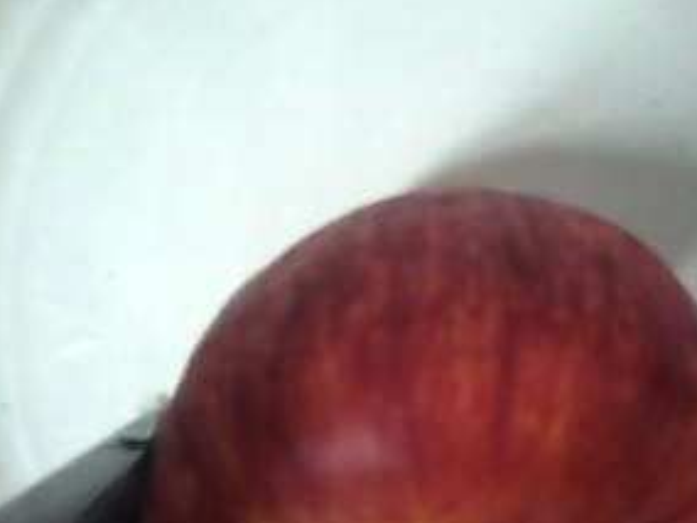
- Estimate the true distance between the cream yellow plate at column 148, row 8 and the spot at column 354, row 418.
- 0.083m
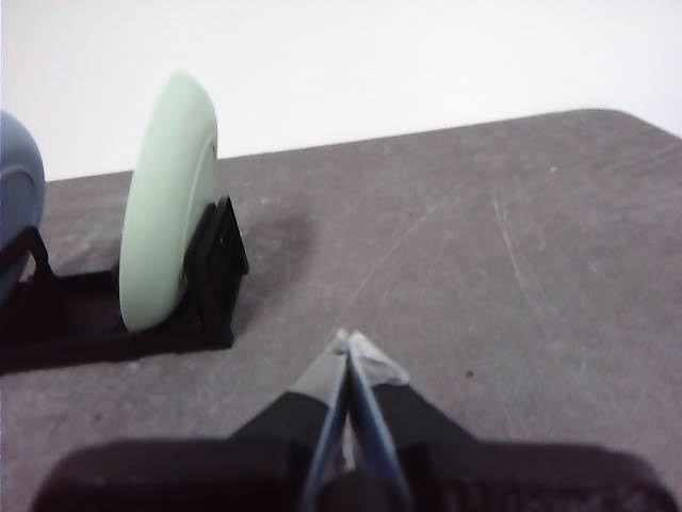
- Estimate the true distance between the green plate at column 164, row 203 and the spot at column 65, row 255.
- 0.337m
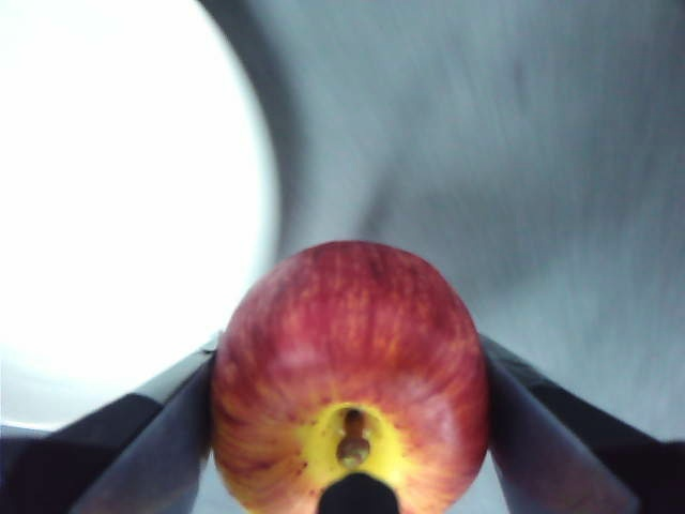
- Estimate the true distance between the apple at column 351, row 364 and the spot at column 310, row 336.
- 0.010m
